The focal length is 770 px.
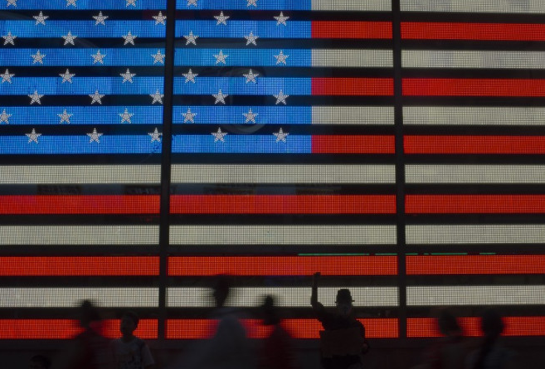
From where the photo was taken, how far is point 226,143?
456 inches

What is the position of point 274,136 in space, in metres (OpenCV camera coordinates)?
(0.02, -0.73, 11.62)

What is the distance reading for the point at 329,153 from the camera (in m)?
11.6

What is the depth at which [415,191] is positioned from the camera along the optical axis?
1172 cm

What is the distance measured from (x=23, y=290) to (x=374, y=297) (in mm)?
5233

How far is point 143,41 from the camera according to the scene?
38.7ft

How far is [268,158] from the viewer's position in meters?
11.6

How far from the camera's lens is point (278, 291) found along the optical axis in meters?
11.4

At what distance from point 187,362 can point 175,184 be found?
5898 mm

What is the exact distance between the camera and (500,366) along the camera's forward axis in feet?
21.1

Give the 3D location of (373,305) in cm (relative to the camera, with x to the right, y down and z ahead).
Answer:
(151, 180, 1146)

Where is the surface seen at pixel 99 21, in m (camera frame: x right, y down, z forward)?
(-2.70, -2.55, 11.88)

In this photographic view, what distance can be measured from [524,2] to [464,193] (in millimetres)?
3280

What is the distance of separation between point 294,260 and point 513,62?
4666 mm

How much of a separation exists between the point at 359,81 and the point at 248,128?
187 centimetres

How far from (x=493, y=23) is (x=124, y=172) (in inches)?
245

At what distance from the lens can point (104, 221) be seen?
1144 centimetres

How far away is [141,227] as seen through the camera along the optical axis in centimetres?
1144
